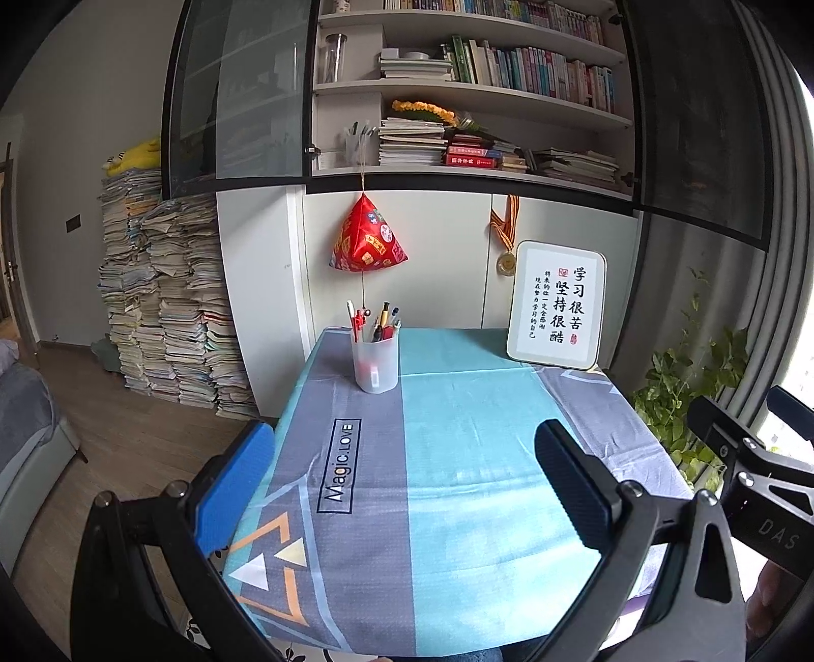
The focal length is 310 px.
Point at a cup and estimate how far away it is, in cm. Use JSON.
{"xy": [374, 359], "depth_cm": 47.3}
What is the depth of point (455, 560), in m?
0.246
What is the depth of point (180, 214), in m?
0.795
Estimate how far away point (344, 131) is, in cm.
76.8
